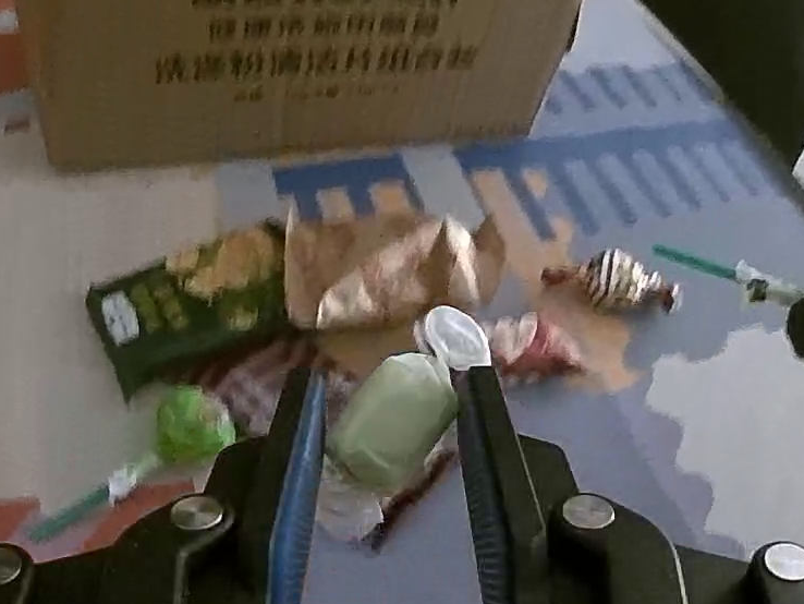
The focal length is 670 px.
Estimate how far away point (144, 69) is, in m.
0.244
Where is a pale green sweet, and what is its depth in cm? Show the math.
Position in the image: (394, 419)
Edge pixels: (356, 479), (434, 359)
Size in the image = √((434 − 356)² + (479 − 359)²) = 143 px
True size ≈ 2.7 cm
Distance = focal length × true size / size in the image = 670 × 2.7 / 143 = 12.7 cm
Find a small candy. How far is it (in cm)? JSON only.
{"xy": [612, 276], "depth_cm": 26.3}
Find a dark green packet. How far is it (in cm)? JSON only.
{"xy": [212, 301], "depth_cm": 23.2}
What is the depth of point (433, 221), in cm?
23.6
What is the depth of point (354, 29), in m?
0.257
